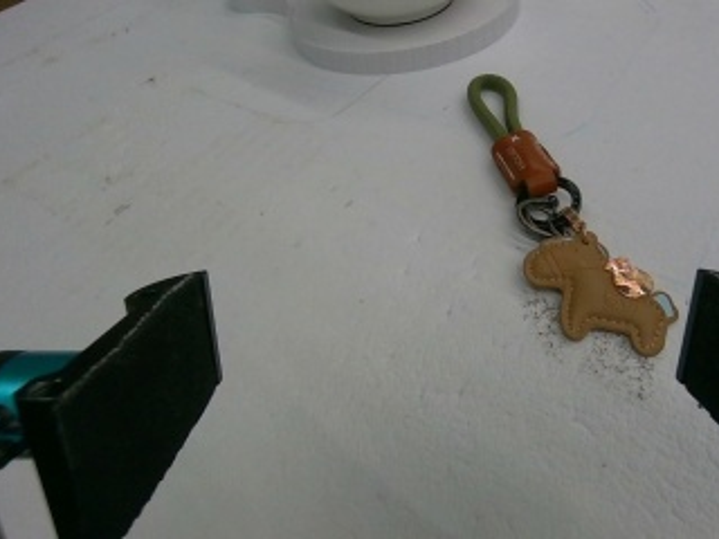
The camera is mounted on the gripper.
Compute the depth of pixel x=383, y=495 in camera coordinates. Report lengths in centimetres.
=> 15.0 cm
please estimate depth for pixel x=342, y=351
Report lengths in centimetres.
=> 18.5 cm
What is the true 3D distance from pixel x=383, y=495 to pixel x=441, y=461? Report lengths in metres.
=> 0.021 m
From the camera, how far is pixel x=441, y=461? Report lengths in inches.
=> 6.0 in
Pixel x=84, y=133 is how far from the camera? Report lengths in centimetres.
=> 33.2 cm
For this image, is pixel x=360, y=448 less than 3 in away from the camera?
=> no
